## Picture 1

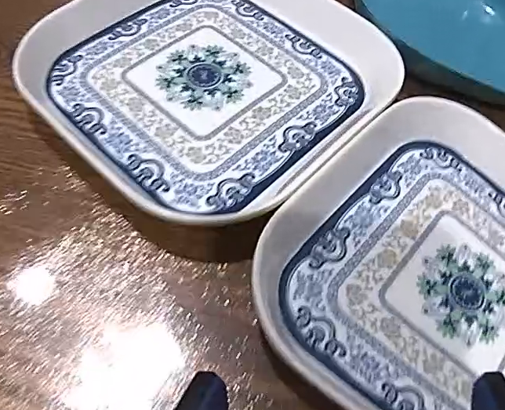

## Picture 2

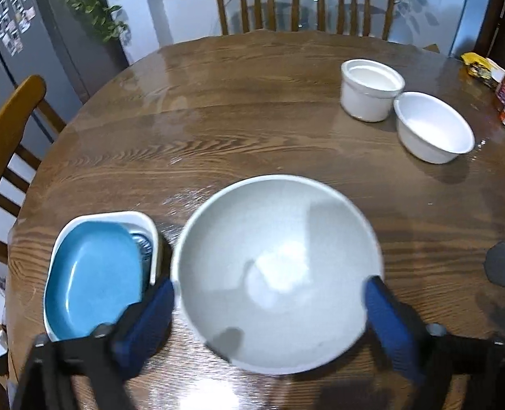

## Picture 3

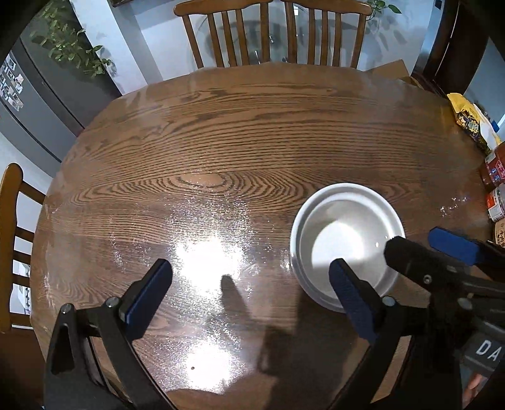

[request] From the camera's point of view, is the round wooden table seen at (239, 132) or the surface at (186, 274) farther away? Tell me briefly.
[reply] Looks like the round wooden table seen at (239, 132).
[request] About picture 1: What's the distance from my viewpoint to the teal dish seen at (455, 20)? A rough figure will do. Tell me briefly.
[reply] The camera is 27 cm from the teal dish seen at (455, 20).
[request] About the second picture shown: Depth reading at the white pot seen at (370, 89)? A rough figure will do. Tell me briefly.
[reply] I'd estimate 23 cm.
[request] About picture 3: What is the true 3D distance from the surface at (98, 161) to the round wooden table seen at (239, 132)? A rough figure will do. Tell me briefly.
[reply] My estimate is 23 cm.
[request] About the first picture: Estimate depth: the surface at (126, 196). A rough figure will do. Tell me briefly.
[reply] It's about 17 cm away.
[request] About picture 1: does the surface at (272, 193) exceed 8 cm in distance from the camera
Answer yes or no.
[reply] yes
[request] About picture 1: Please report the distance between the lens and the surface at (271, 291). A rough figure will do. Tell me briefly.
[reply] The surface at (271, 291) sits about 16 cm away.
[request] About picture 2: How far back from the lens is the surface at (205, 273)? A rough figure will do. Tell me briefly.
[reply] The depth is 17 cm.
